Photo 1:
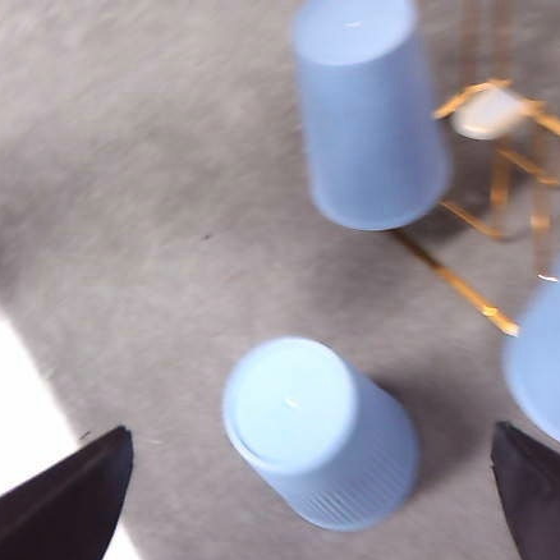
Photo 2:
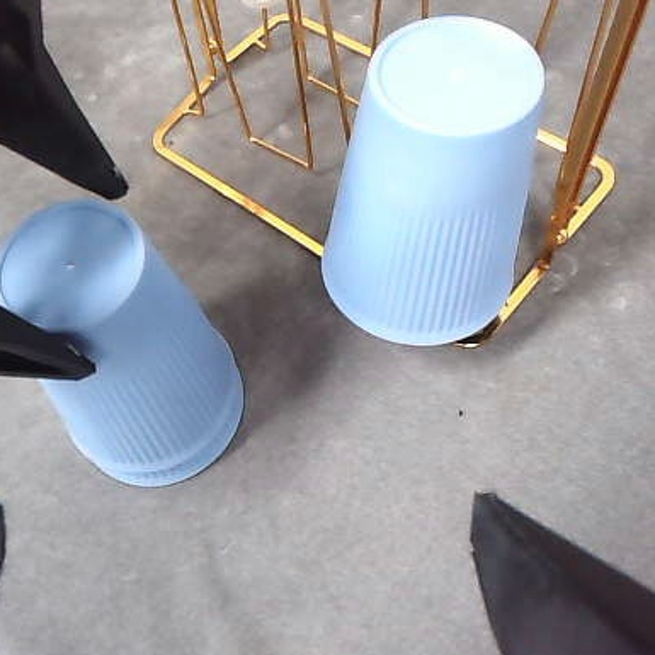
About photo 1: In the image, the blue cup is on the right.
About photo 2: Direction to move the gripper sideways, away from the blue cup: right.
